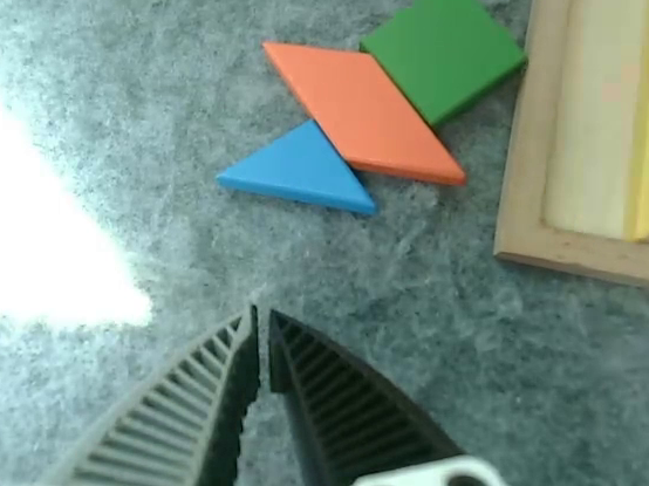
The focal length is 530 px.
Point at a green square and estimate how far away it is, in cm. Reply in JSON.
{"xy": [444, 47], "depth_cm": 14.4}
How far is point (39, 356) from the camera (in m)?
0.14
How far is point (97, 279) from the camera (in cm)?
14.2
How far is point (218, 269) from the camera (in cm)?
14.1
